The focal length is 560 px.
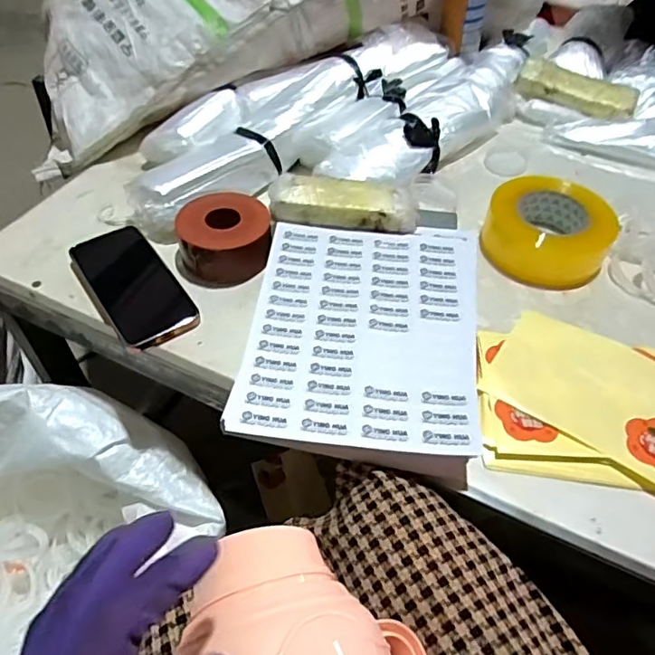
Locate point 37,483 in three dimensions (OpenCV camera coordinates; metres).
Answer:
(-0.360, 0.194, 0.692)

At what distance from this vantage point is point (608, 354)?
52.7cm

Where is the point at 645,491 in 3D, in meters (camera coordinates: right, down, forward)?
(0.257, 0.133, 0.450)

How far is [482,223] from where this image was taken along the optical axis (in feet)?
2.156

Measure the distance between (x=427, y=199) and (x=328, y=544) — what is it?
426 millimetres

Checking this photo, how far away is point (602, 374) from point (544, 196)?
238mm

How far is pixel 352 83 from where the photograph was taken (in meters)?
0.742

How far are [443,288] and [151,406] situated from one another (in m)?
0.680

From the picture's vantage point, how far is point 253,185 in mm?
687

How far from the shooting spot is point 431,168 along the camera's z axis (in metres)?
0.709

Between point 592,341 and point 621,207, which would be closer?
point 592,341

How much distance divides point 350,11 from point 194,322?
529mm

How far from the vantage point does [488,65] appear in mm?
845

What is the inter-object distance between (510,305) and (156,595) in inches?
18.35

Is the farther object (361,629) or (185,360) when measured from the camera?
(185,360)

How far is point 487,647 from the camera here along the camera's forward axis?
1.196ft

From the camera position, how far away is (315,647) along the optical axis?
0.303 m

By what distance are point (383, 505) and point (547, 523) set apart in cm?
13.2

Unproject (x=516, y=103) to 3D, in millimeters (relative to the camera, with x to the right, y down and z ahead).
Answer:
(280, -333, 828)

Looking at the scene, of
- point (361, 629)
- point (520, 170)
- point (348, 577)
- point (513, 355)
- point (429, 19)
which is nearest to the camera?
point (361, 629)

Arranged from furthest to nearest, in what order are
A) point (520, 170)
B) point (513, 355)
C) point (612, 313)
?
point (520, 170), point (612, 313), point (513, 355)

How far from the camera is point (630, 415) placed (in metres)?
0.485

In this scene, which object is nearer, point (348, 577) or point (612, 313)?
point (348, 577)
